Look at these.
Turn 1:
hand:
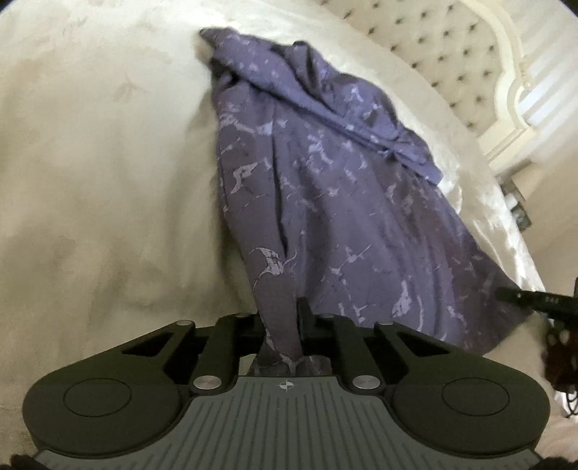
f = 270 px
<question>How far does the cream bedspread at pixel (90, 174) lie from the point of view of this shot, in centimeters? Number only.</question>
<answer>12.6</answer>
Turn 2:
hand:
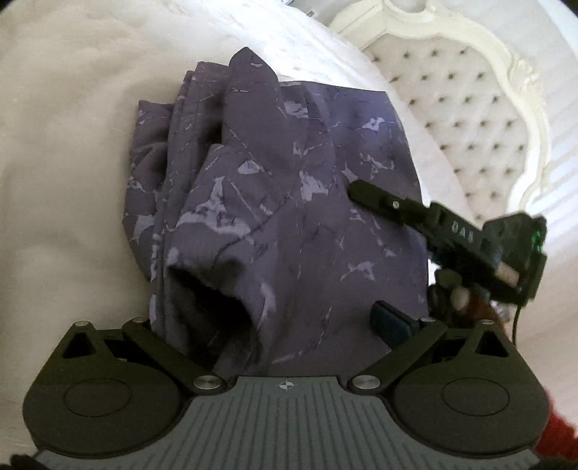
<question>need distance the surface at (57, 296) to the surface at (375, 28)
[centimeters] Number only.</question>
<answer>169.8</answer>
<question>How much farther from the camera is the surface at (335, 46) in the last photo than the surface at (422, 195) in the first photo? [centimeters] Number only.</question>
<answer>54.0</answer>
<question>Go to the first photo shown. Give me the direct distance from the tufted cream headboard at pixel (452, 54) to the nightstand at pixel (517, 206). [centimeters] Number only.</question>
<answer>97.8</answer>
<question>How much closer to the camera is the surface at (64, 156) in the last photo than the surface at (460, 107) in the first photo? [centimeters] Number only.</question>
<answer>99.2</answer>
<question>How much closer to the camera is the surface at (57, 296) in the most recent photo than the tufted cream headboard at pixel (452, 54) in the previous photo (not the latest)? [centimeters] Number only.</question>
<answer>84.5</answer>
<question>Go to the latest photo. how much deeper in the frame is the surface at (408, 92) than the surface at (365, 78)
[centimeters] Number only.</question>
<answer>23.7</answer>
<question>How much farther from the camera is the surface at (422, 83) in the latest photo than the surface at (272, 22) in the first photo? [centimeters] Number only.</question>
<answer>60.2</answer>
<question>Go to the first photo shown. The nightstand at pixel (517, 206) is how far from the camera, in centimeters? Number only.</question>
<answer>120.7</answer>
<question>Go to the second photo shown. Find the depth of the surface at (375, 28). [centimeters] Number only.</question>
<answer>109.2</answer>
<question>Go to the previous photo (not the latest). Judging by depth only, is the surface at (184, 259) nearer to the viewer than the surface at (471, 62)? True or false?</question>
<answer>True</answer>
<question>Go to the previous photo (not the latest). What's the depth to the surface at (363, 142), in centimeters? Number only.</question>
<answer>33.6</answer>
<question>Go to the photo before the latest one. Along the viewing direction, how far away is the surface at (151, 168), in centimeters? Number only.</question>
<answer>15.4</answer>
